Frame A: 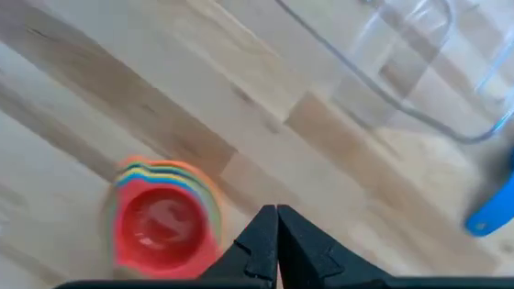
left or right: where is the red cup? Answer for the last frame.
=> left
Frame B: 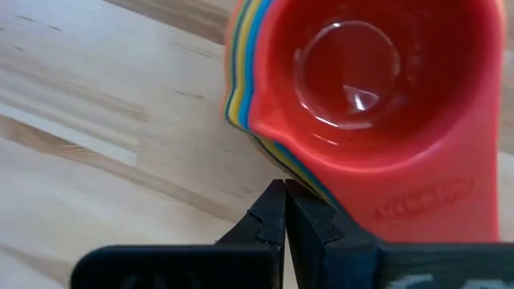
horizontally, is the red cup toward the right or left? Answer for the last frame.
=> right
